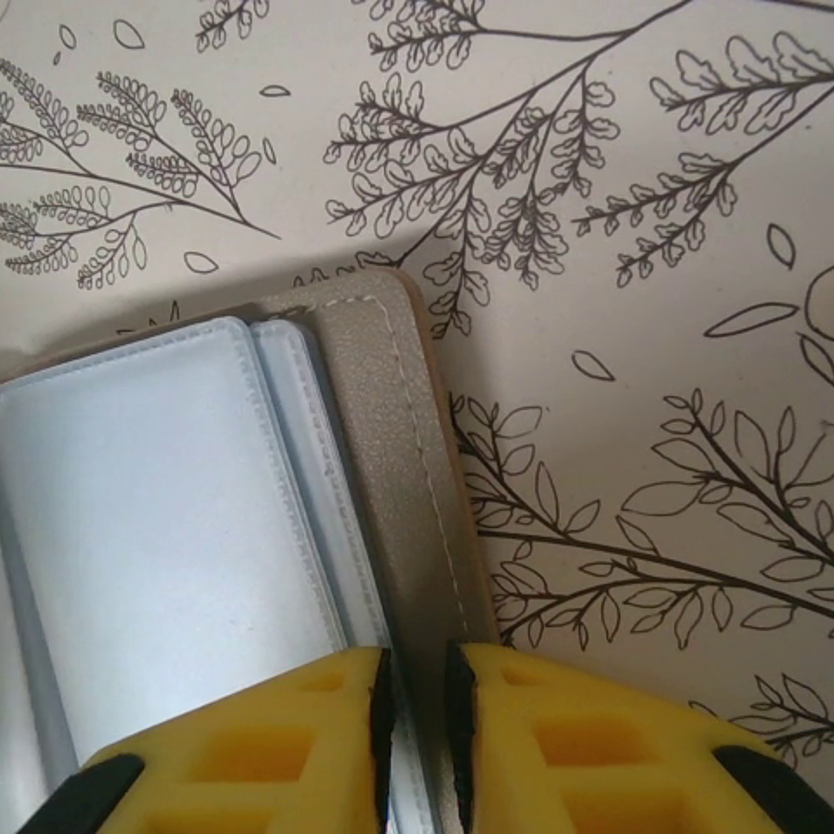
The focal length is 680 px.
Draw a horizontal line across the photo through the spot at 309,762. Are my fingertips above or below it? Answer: above
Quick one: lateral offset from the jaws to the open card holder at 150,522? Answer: left: 4.3 centimetres
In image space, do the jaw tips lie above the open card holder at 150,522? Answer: no
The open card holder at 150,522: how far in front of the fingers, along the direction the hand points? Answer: approx. 2.2 centimetres
